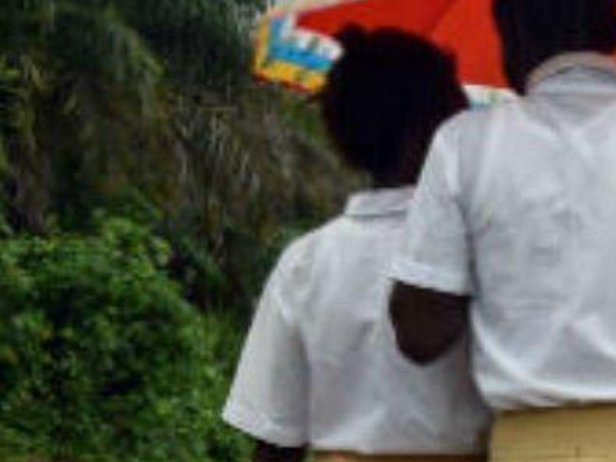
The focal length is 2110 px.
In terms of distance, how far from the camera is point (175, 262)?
19.6 meters

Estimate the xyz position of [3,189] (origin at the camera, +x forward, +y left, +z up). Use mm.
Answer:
(15292, 2195, 298)

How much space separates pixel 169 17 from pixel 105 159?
1.73 m

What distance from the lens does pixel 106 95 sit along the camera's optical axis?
1666cm

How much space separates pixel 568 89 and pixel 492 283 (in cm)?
33

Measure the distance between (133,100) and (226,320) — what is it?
155 inches

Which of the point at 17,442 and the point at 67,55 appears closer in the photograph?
the point at 17,442

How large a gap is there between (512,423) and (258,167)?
16.3 m

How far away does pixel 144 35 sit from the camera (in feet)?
59.6

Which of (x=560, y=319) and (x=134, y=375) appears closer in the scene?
(x=560, y=319)

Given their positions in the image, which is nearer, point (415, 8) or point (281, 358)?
point (281, 358)

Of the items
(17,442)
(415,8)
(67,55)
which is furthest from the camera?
(67,55)

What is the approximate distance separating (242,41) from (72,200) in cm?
236

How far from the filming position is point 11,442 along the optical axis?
1299 cm

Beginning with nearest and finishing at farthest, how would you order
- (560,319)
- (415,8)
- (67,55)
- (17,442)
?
(560,319)
(415,8)
(17,442)
(67,55)

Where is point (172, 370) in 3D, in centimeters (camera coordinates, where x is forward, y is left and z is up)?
(1476, 95, -98)

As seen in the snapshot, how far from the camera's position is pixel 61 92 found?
54.2ft

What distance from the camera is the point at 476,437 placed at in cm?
322

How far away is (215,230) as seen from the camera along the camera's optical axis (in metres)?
19.5

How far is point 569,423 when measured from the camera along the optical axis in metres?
2.94

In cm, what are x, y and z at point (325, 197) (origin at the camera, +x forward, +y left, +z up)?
(2361, -19, 37)

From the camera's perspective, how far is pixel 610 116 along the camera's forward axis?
3081mm

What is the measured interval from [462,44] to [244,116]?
1505cm
